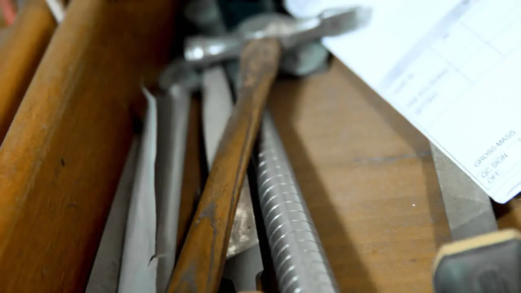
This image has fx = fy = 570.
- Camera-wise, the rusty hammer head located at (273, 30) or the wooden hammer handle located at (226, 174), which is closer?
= wooden hammer handle
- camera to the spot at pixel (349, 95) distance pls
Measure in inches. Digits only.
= 14.9
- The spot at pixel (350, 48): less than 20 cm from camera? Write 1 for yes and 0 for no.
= 0
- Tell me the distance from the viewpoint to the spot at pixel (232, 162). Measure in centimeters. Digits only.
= 30.8
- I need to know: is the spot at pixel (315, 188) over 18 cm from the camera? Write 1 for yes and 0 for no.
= 1
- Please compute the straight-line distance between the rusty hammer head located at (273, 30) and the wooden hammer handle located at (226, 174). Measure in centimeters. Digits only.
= 12.3
